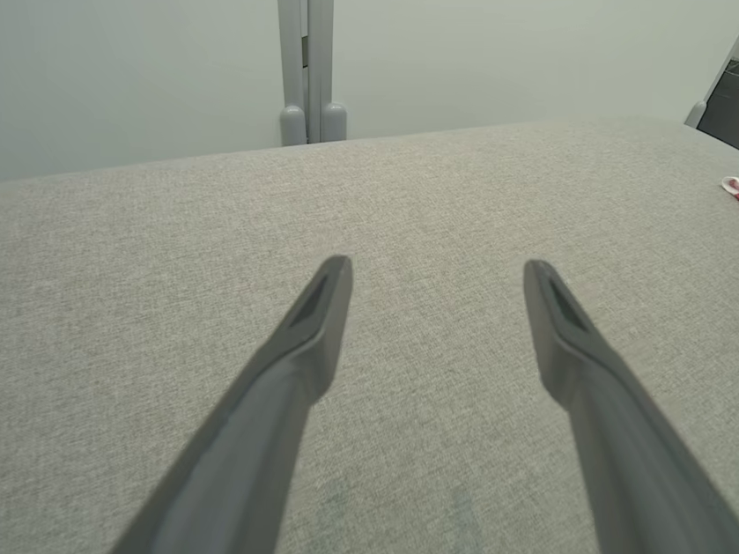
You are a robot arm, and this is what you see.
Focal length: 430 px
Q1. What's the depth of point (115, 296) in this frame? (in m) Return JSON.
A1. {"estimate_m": 0.227}

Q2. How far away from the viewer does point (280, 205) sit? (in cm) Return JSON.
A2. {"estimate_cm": 29.4}

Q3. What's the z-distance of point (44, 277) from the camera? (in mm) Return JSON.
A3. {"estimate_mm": 235}

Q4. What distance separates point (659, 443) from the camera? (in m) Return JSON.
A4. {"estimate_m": 0.057}

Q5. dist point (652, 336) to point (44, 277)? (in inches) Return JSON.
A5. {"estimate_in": 13.0}

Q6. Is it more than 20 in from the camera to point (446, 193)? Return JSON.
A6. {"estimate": false}

